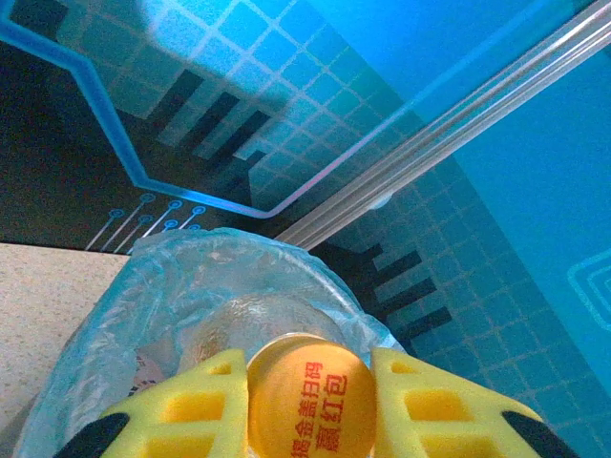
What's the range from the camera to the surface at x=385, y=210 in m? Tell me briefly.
Roughly 0.56 meters.

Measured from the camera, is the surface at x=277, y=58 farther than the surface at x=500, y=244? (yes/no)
no

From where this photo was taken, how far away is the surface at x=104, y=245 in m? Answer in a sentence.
The surface at x=104, y=245 sits about 0.49 meters away.

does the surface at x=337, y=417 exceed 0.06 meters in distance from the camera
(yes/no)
yes

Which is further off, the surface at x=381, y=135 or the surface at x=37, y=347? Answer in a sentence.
That would be the surface at x=381, y=135.

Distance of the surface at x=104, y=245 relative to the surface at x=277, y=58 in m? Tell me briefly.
Best guess: 0.33 meters.

